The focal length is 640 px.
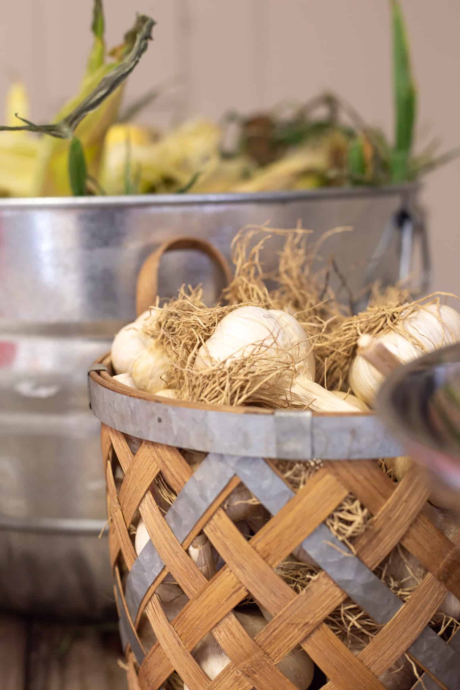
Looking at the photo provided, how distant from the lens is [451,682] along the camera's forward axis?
0.93ft

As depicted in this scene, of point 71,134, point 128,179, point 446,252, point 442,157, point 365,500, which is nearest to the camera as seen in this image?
point 365,500

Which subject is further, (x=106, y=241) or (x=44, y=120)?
(x=44, y=120)

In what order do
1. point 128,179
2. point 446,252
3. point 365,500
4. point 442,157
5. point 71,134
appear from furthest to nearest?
point 446,252 > point 442,157 > point 128,179 > point 71,134 > point 365,500

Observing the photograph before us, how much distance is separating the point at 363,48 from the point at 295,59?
0.15 metres

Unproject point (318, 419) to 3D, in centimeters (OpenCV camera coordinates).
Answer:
(3, 3, 25)

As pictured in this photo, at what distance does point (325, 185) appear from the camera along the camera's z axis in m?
0.73

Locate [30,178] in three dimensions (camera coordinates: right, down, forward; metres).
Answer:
(-0.18, -0.15, 0.58)

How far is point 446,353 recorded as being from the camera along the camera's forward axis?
222 mm

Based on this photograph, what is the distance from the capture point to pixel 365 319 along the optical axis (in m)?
0.36

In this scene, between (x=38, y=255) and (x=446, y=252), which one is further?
(x=446, y=252)

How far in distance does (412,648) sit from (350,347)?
16cm

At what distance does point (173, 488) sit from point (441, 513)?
12 cm

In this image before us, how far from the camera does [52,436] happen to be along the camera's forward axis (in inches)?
18.9

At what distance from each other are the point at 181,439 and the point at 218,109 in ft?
4.32

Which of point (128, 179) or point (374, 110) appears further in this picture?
point (374, 110)

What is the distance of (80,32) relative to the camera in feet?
4.54

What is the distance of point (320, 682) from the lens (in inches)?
12.9

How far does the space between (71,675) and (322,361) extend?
11.9 inches

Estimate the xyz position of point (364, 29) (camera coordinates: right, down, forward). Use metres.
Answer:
(0.27, -0.63, 1.27)

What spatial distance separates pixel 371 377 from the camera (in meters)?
0.33

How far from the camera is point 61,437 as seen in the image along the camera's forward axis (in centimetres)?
48

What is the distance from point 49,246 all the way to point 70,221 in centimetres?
2
